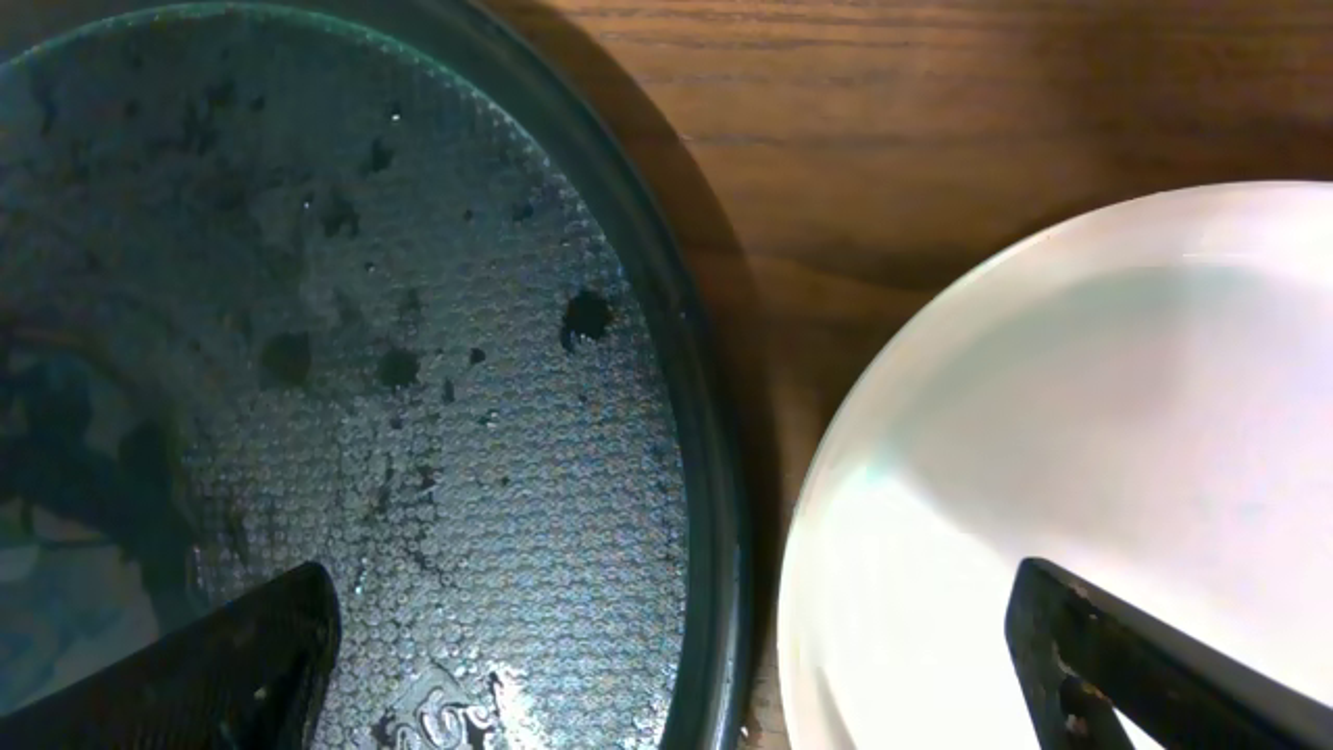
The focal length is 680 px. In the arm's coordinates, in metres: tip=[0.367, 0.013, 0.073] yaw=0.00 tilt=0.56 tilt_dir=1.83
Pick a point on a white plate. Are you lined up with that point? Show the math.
White plate: pixel (1086, 419)
Spot straight below the gripper: (709, 544)
Offset right in the image ~ 0.090 m
Offset up in the image ~ 0.031 m
Image right, in the arm's axes = (cos(yaw), sin(yaw)) = (cos(0.00), sin(0.00)) = (1.000, 0.000)
Image up, in the arm's axes = (-sin(yaw), cos(yaw)) = (0.000, 1.000)
Move = offset right * image right + offset up * image up = 0.090 * (1.000, 0.000) + 0.031 * (0.000, 1.000) = (0.090, 0.031) m
Target = tip + move = (0.367, 0.013) + (0.090, 0.031) = (0.457, 0.044) m
Distance to move = sqrt(0.090**2 + 0.031**2) = 0.095 m
Lined up (within 0.02 m)? 0.095 >= 0.02, so no
